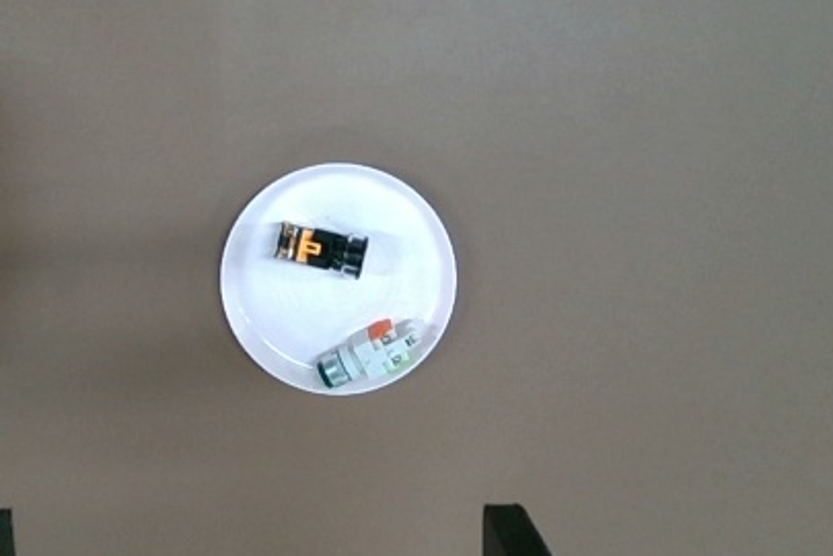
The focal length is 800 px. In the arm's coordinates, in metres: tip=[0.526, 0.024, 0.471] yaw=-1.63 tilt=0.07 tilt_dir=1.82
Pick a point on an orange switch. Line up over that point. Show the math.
Orange switch: pixel (323, 250)
Spot straight below the gripper: (318, 229)
Error right in the picture ≈ 0.004 m
Error up in the picture ≈ -0.016 m
Picture right, in the arm's axes = (cos(yaw), sin(yaw)) = (cos(-1.63), sin(-1.63)) = (-0.059, -0.998)
Picture up, in the arm's axes = (-sin(yaw), cos(yaw)) = (0.998, -0.059)
Move = error right · picture right + error up · picture up = 0.004 · (-0.059, -0.998) + (-0.016) · (0.998, -0.059) = (-0.016, -0.003) m
Target = tip + move = (0.526, 0.024) + (-0.016, -0.003) = (0.510, 0.021) m
Distance to move = √((-0.016)² + (-0.003)²) = 0.016 m
Already lined up (within 0.02 m)? 0.016 < 0.02, so yes
